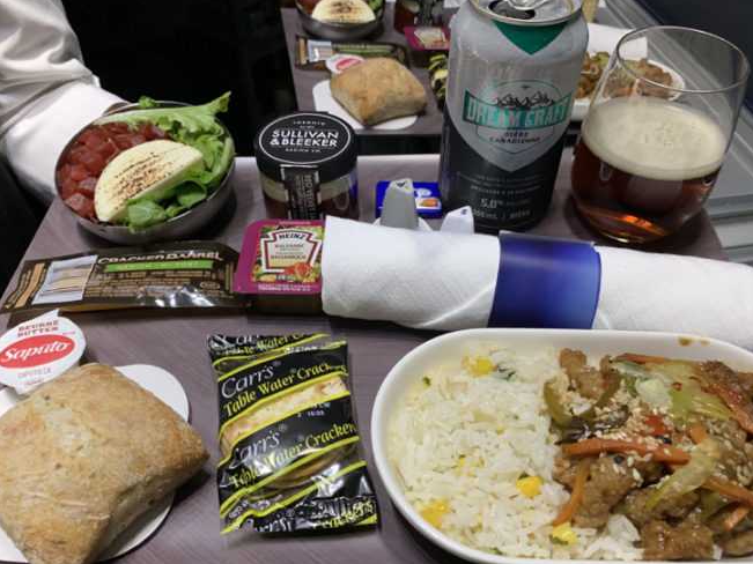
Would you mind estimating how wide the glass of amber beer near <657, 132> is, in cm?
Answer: 6cm
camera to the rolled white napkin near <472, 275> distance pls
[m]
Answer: 0.31m
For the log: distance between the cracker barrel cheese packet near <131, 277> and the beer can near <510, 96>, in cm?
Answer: 18cm
